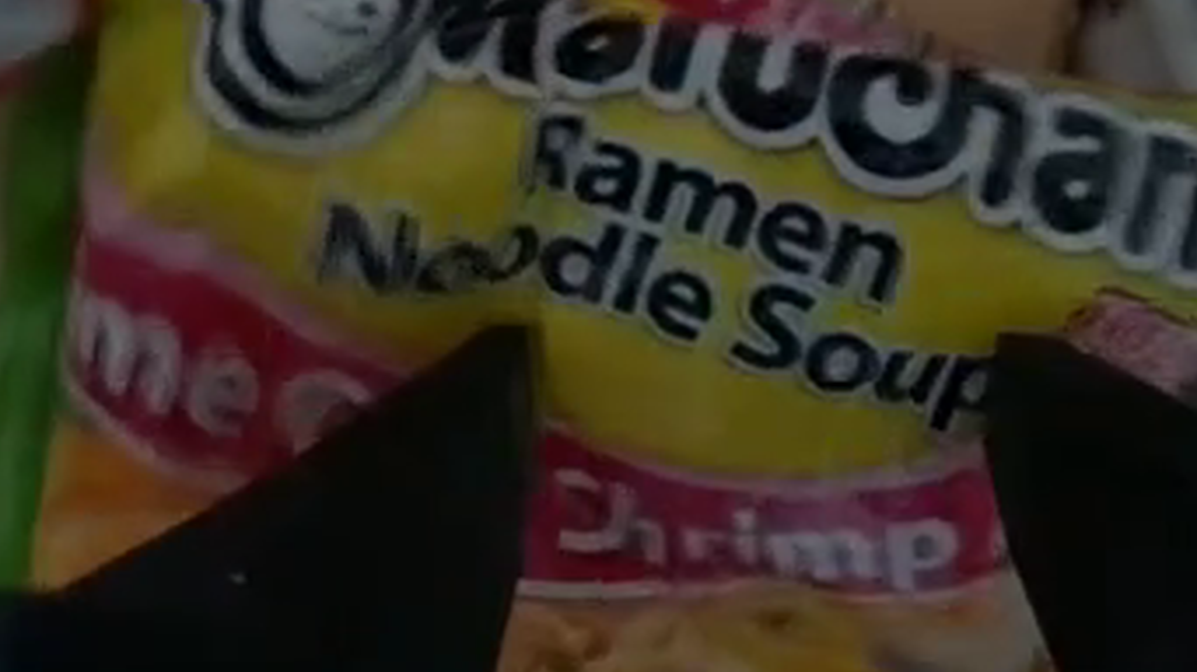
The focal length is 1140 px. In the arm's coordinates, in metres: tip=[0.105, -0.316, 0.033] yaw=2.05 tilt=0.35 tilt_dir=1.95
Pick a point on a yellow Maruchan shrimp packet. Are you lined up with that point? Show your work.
Yellow Maruchan shrimp packet: at (694, 348)
Going straight down, the gripper lands at: (770, 380)
Error right in the picture ≈ -0.008 m
Error up in the picture ≈ 0.005 m
Picture right, in the arm's axes = (cos(yaw), sin(yaw)) = (cos(2.05), sin(2.05)) = (-0.461, 0.887)
Picture up, in the arm's axes = (-sin(yaw), cos(yaw)) = (-0.887, -0.461)
Move = error right × picture right + error up × picture up = -0.008 × (-0.461, 0.887) + 0.005 × (-0.887, -0.461) = (-0.001, -0.009) m
Target = tip + move = (0.105, -0.316) + (-0.001, -0.009) = (0.104, -0.325) m
Distance to move = √((-0.001)² + (-0.009)²) = 0.009 m
Lined up (within 0.02 m)? 0.009 < 0.02, so yes
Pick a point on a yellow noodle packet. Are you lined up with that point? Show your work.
Yellow noodle packet: at (729, 225)
Going straight down, the gripper lands at: (770, 380)
Error right in the picture ≈ -0.006 m
Error up in the picture ≈ 0.018 m
Picture right, in the arm's axes = (cos(yaw), sin(yaw)) = (cos(2.05), sin(2.05)) = (-0.461, 0.887)
Picture up, in the arm's axes = (-sin(yaw), cos(yaw)) = (-0.887, -0.461)
Move = error right × picture right + error up × picture up = -0.006 × (-0.461, 0.887) + 0.018 × (-0.887, -0.461) = (-0.013, -0.014) m
Target = tip + move = (0.105, -0.316) + (-0.013, -0.014) = (0.092, -0.330) m
Distance to move = √((-0.013)² + (-0.014)²) = 0.019 m
Lined up (within 0.02 m)? 0.019 < 0.02, so yes
